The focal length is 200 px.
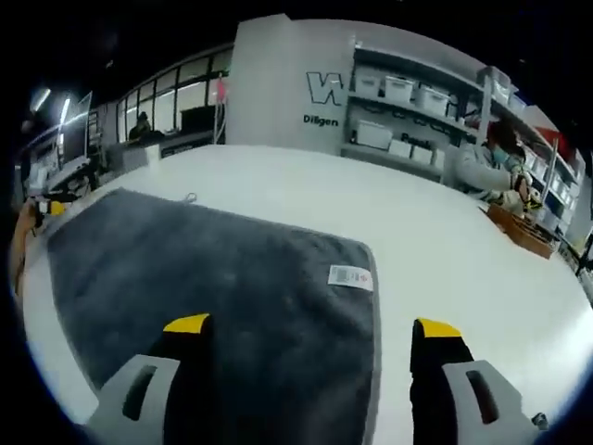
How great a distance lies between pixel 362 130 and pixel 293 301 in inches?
84.13

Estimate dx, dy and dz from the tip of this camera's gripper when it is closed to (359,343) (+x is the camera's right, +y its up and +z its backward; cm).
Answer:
(3.4, -4.3, -1.9)

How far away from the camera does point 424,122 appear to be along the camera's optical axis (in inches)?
74.12

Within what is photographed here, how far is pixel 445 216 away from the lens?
0.435 meters

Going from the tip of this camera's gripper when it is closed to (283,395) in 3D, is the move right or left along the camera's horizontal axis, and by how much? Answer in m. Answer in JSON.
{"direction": "left", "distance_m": 0.028}

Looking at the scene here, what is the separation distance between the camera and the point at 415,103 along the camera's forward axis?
4.798ft

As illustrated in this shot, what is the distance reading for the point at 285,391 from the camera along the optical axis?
10.7 cm

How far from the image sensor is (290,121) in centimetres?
234.8

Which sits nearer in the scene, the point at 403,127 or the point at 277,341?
the point at 277,341

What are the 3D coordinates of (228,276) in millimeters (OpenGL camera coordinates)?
(-85, -50, -197)

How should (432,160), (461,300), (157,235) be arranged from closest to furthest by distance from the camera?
1. (461,300)
2. (157,235)
3. (432,160)

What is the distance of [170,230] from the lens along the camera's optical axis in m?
0.254

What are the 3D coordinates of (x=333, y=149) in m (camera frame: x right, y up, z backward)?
(0.349, 1.063, -2.401)

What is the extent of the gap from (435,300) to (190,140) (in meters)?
2.933

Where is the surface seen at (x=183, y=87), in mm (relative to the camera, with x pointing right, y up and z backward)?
(-2526, 2956, -2620)

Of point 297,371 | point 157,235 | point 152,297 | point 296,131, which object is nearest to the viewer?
point 297,371

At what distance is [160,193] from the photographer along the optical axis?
37.8 cm

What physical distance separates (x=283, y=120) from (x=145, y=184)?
235.3cm

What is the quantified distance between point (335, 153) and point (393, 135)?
803 mm

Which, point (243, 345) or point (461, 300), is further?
point (461, 300)

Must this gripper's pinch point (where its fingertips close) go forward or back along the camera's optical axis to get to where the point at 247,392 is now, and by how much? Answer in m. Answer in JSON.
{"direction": "back", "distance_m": 0.026}

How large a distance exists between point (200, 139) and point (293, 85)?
1491 millimetres

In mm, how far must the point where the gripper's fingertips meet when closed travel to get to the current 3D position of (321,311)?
51

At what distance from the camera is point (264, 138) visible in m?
2.510

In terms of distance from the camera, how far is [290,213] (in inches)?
13.53

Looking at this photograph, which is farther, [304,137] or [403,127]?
[304,137]

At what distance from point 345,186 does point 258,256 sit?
1.147ft
